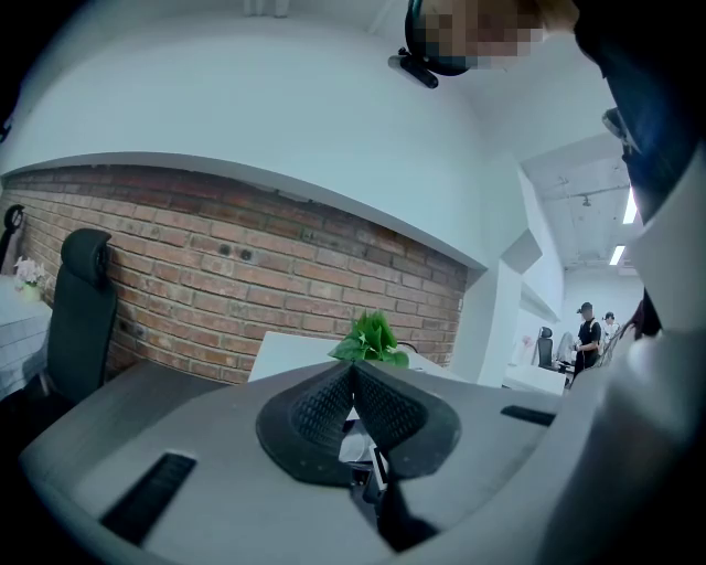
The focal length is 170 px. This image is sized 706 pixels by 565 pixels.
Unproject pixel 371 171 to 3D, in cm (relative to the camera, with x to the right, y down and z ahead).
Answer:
(5.9, -34.4, 46.9)

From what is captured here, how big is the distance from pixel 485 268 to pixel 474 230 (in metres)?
0.219

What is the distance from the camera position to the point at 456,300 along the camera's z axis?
813 millimetres

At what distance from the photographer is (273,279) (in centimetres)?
49.0

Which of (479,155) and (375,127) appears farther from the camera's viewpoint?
(479,155)

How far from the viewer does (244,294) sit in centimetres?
45.5

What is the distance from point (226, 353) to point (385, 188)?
728mm

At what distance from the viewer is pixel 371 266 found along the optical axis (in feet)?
2.033

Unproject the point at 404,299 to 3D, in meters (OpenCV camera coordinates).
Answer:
(0.218, 0.081, 0.678)

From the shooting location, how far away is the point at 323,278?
55.2cm

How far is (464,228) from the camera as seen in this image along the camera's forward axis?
646 mm

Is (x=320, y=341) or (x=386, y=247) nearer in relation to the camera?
(x=320, y=341)

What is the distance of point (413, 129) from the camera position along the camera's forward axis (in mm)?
545

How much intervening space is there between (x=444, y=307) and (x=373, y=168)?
70.3 cm

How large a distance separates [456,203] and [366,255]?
1.550ft

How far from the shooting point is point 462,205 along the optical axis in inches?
25.44

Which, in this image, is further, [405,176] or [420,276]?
[420,276]

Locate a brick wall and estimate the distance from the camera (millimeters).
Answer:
(221, 298), 428 millimeters
